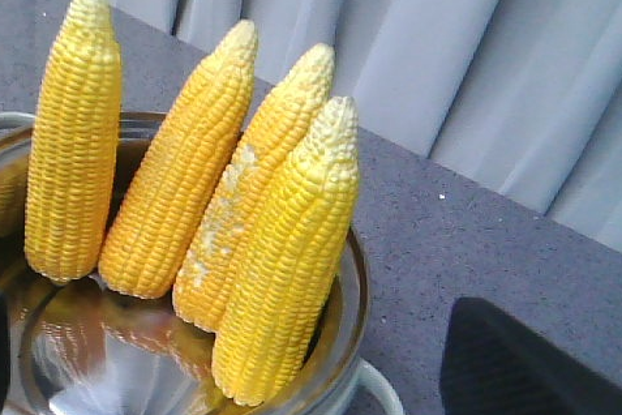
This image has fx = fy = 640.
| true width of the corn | 4.6 centimeters. |
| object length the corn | 18.3 centimeters. |
